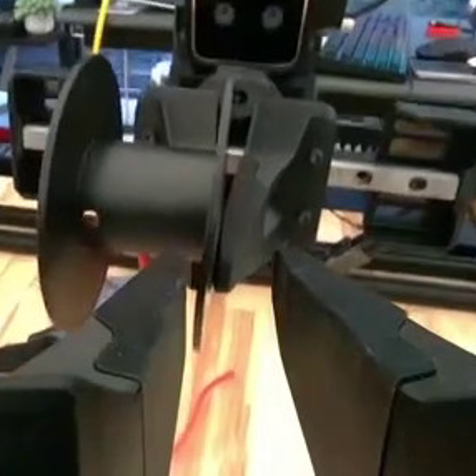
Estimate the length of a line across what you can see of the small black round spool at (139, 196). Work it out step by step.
True size ≈ 4.8 cm
Edges: (40, 189), (221, 203)
Size in pixels = √((221 − 40)² + (203 − 189)²) = 182 px
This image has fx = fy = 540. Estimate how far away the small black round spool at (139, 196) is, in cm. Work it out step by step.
Distance from the camera = focal length × true size / size in pixels = 540 × 4.8 / 182 = 14.2 cm
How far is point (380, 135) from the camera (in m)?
0.209
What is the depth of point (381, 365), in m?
0.061
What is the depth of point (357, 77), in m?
0.869
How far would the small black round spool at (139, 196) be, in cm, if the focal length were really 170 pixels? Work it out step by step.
Distance from the camera = focal length × true size / size in pixels = 170 × 4.8 / 182 = 4.5 cm
